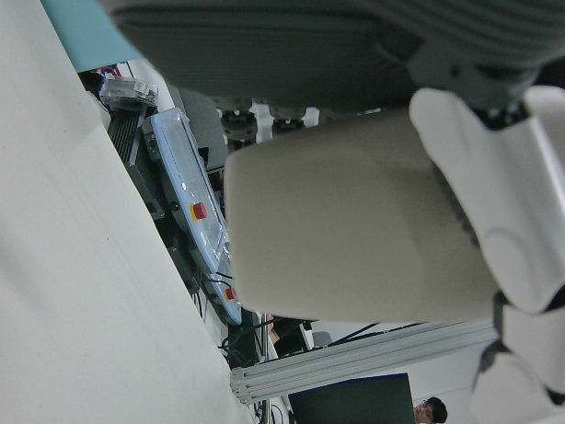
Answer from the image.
Report the point-to-point distance between the surface at (x=148, y=107) and the surface at (x=375, y=198).
Answer:
Around 726 mm, point to point.
Guess how far the surface at (x=342, y=305) is from the lens.
Answer:
The depth is 113 mm.
Please tell me the depth of the surface at (x=32, y=85) as seen from the camera.
Answer:
The depth is 401 mm.
